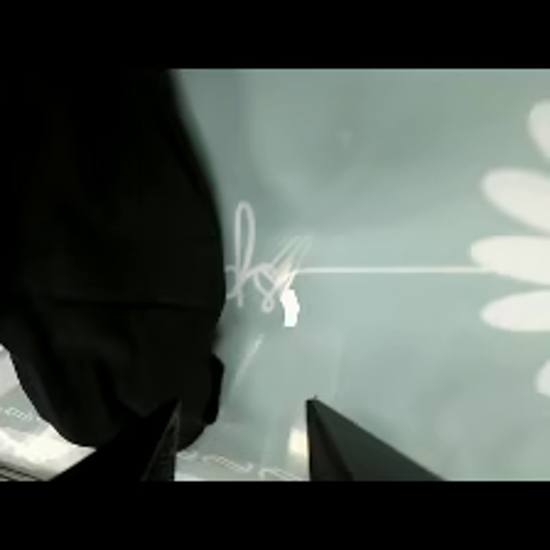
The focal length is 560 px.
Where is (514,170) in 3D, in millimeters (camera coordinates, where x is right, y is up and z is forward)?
(77, 38, 158)

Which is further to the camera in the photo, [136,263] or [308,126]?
[136,263]

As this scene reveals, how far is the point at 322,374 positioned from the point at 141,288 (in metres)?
0.094

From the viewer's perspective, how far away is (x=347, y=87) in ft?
0.526

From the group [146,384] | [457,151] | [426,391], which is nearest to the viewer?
[457,151]

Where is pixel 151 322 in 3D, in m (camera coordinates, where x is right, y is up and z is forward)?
(-0.044, -0.009, 0.281)

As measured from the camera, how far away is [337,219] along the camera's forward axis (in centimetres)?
19.1

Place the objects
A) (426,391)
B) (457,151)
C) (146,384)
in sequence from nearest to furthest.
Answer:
(457,151) < (426,391) < (146,384)

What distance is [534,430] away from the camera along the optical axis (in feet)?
0.689

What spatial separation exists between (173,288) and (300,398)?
8.0 cm

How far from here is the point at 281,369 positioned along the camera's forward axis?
0.853ft

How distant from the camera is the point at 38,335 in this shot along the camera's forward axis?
0.333 meters

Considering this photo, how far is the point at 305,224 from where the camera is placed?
200 millimetres

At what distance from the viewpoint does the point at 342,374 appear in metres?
0.242

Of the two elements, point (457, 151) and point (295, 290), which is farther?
point (295, 290)

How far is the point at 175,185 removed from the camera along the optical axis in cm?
21.8

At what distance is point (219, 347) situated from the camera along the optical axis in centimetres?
27.2

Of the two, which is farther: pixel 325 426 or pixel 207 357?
pixel 207 357

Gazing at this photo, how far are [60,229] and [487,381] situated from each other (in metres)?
0.198

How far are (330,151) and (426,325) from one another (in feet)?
0.245

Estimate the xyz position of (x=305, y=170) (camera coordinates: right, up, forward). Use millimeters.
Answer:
(22, 44, 183)

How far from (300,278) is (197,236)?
4.6 centimetres
